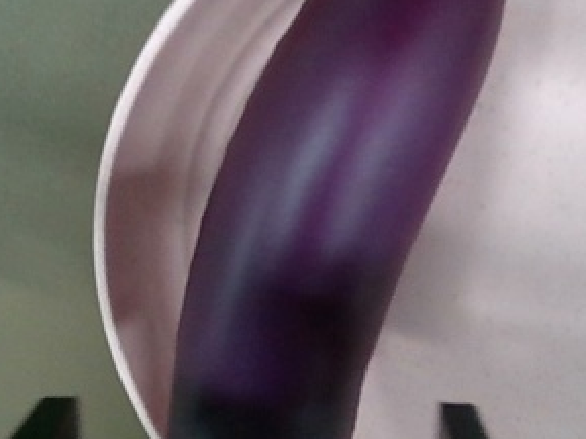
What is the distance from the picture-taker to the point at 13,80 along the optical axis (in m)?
0.197

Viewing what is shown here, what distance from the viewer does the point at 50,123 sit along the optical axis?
0.200m

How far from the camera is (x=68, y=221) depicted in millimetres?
211

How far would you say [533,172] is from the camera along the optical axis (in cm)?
16.7

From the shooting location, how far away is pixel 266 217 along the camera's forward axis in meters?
0.129

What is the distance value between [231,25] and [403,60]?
47 mm

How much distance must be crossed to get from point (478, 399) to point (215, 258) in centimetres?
9.0

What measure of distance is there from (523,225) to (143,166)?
0.084 metres

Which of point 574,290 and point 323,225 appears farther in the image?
point 574,290

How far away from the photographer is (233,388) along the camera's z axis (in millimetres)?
139

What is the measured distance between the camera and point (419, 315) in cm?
18.8

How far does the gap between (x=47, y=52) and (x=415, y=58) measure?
105mm

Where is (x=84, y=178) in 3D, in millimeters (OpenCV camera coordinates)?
(-53, -11, 204)

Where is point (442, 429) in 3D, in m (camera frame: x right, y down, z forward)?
(0.027, 0.038, 0.148)

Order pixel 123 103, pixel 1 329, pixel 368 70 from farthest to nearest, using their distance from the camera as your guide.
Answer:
pixel 1 329
pixel 123 103
pixel 368 70

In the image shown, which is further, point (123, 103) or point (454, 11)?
point (123, 103)

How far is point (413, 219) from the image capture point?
0.134 meters

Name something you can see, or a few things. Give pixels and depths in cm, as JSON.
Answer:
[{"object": "eggplant", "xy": [342, 176], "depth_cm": 12.5}]
